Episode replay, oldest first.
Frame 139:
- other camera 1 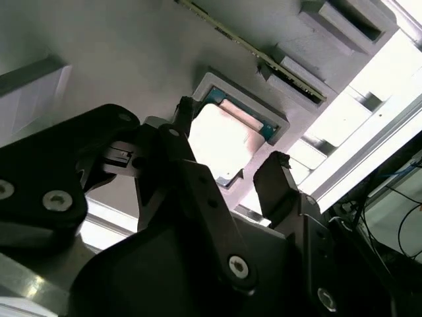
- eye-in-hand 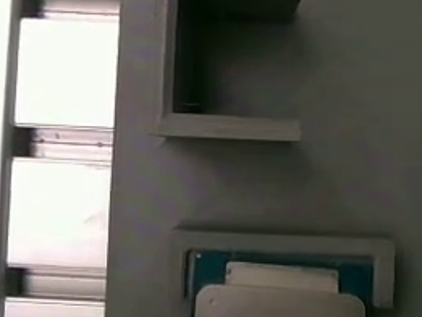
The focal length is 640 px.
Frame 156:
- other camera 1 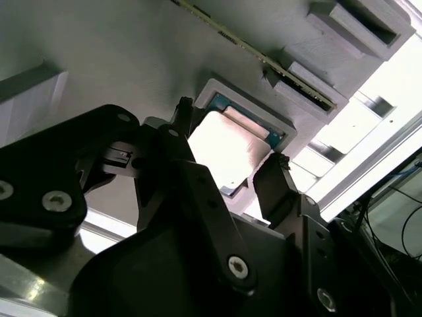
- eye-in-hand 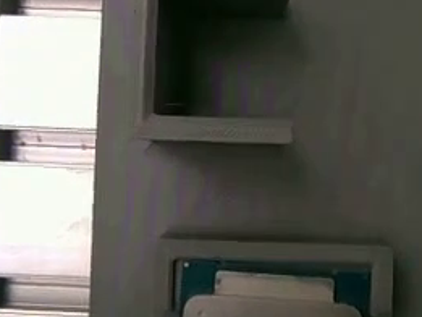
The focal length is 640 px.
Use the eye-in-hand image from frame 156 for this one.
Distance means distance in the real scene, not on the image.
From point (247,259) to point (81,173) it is 5.3 centimetres.
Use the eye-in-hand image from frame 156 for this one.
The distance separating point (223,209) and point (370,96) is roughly 4.9 centimetres.
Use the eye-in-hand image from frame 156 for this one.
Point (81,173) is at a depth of 17.7 centimetres.
